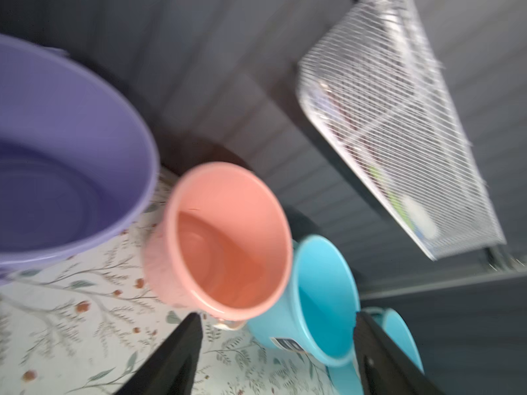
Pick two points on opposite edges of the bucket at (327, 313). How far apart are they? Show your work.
Physical size ≈ 19.6 cm
Edges: (293, 350), (348, 266)
Apparent size = √((348 − 293)² + (350 − 266)²) = 100 px
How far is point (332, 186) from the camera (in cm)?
47.3
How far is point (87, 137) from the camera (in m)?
0.298
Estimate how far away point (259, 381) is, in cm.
45.3
